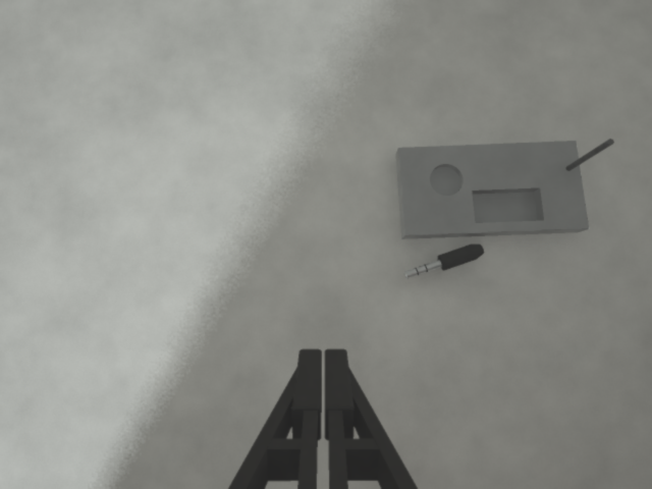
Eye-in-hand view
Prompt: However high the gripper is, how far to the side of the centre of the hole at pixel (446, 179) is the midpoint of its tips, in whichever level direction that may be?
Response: approx. 15.2 centimeters

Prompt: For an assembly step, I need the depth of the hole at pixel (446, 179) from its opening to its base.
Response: approx. 0.6 centimeters

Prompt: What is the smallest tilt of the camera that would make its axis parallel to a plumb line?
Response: approx. 10°

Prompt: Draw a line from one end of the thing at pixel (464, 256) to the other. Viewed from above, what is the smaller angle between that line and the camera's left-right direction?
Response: approx. 19°

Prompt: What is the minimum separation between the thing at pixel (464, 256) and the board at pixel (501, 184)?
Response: approx. 0.7 centimeters

